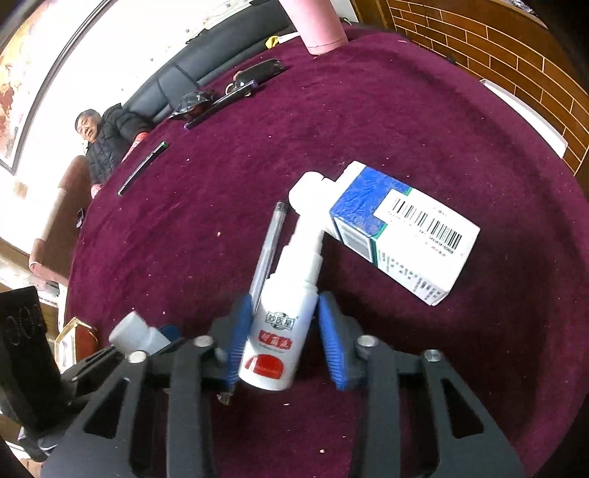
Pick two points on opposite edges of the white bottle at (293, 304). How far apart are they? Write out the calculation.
Physical size ~ 2.8 cm
Edges: (261, 295), (313, 311)
Size in the image = sqrt((313 - 261)**2 + (311 - 295)**2) = 54 px
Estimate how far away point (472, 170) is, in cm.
10.9
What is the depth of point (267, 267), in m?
0.147
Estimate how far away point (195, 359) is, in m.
0.068
